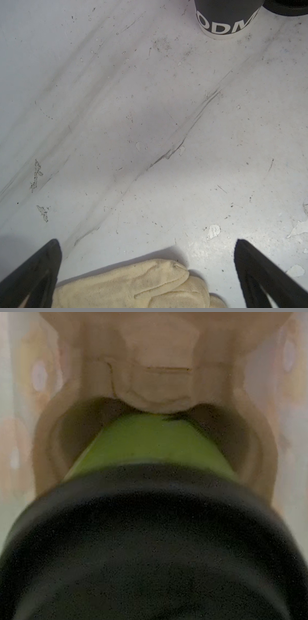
the camera and the point at (x=29, y=476) more than 0.4 metres apart? Answer: Nope
Need depth of the point at (x=4, y=478) from the camera. I need it in metres. Answer: 0.207 metres
Which sits further from the lens, the point at (x=11, y=619) or the point at (x=4, y=421)? Answer: The point at (x=4, y=421)
What is the distance between the point at (x=4, y=421) and the point at (x=4, y=478), measured point to point (metres)? Answer: 0.031 metres
